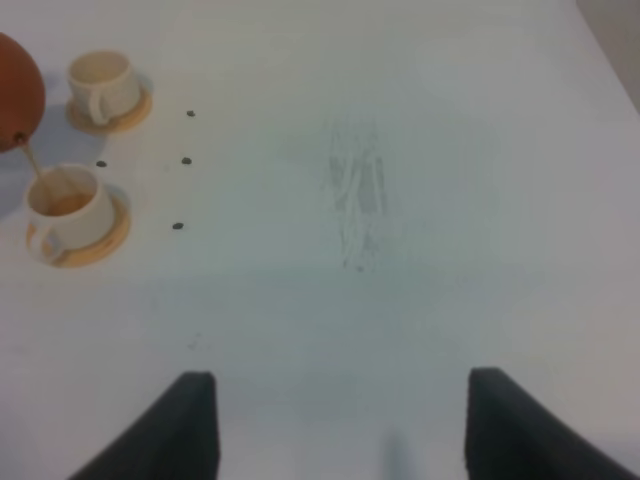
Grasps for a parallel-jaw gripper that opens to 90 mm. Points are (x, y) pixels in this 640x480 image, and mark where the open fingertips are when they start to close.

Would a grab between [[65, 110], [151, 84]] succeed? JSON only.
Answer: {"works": true}

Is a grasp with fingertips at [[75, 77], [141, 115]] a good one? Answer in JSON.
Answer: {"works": true}

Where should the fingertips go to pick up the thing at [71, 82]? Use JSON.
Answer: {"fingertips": [[63, 106], [153, 85]]}

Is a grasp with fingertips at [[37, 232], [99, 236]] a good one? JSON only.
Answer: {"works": false, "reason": "too_narrow"}

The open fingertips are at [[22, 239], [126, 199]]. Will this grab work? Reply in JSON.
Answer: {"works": true}

